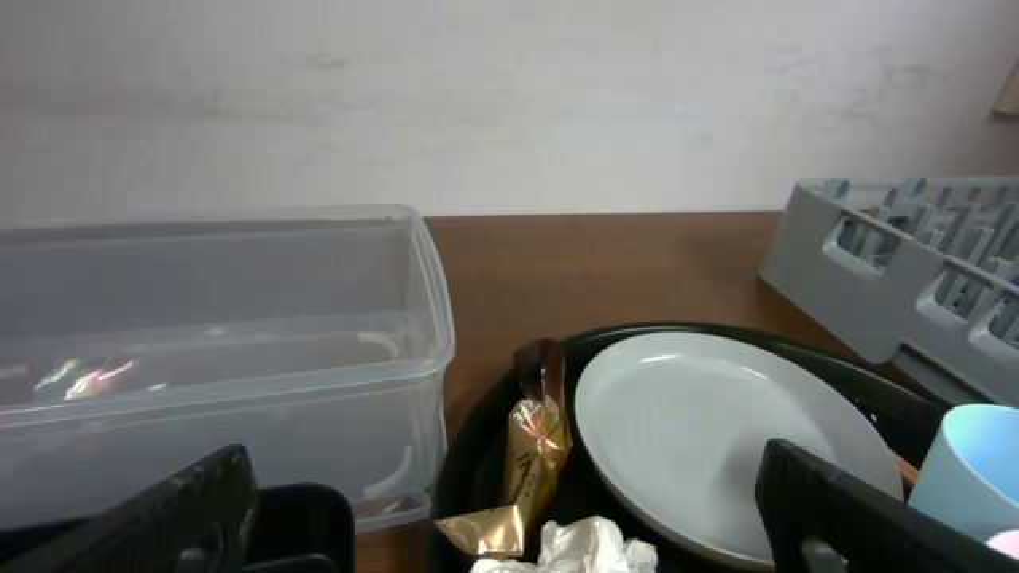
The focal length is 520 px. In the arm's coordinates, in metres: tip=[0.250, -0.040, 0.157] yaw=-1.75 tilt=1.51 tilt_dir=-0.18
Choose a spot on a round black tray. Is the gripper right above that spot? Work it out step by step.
Round black tray: at (903, 416)
Going straight down, the gripper lands: below the image
Error right in the image ~ 0.287 m
Error up in the image ~ 0.203 m
Image right, in the arm's axes = (cos(yaw), sin(yaw)) = (cos(-1.75), sin(-1.75)) = (-0.178, -0.984)
Image up, in the arm's axes = (-sin(yaw), cos(yaw)) = (0.984, -0.178)
Move = error right * image right + error up * image up = 0.287 * (-0.178, -0.984) + 0.203 * (0.984, -0.178) = (0.149, -0.319) m
Target = tip + move = (0.250, -0.040) + (0.149, -0.319) = (0.399, -0.359) m
Length of the move = sqrt(0.149**2 + (-0.319)**2) = 0.352 m
Lined up (within 0.02 m)? 0.352 >= 0.02, so no
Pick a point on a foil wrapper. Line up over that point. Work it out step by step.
Foil wrapper: at (486, 532)
Going straight down, the gripper lands: below the image
Error right in the image ~ -0.001 m
Error up in the image ~ 0.083 m
Image right, in the arm's axes = (cos(yaw), sin(yaw)) = (cos(-1.75), sin(-1.75)) = (-0.178, -0.984)
Image up, in the arm's axes = (-sin(yaw), cos(yaw)) = (0.984, -0.178)
Move = error right * image right + error up * image up = -0.001 * (-0.178, -0.984) + 0.083 * (0.984, -0.178) = (0.082, -0.014) m
Target = tip + move = (0.250, -0.040) + (0.082, -0.014) = (0.332, -0.054) m
Length of the move = sqrt(0.082**2 + (-0.014)**2) = 0.083 m
Lined up before the move (within 0.02 m)? 0.083 >= 0.02, so no
